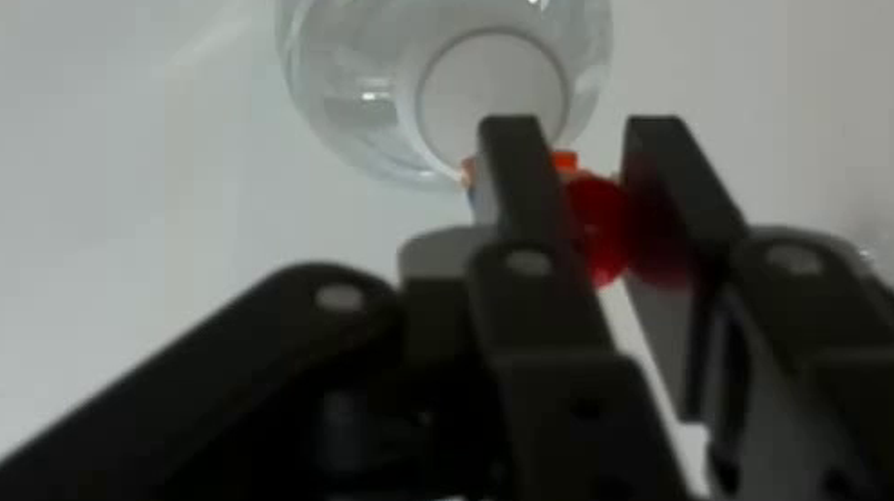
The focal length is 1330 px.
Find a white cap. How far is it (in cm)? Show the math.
Position in the image: (494, 75)
Opposite edges: (414, 113), (564, 73)
Size in the image = sqrt((564 - 414)^2 + (113 - 73)^2) = 155 px
Real size ≈ 2.4 cm
Distance = focal length * real size / size in the image = 1330 * 2.4 / 155 = 20.6 cm
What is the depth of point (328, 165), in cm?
41.1
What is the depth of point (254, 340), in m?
0.113
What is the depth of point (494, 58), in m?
0.202
